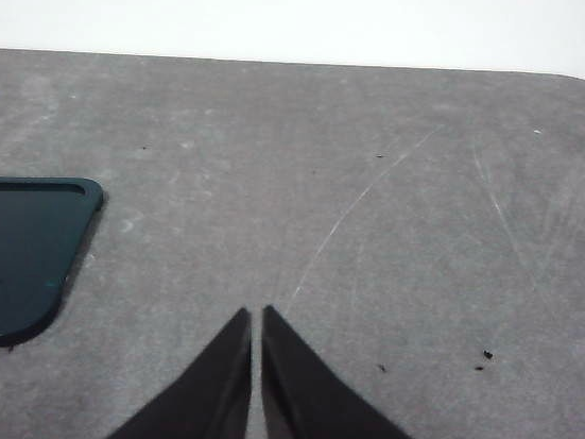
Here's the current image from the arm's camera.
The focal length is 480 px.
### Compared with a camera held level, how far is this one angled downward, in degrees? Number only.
35

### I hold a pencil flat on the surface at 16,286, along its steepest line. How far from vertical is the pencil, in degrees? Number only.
89

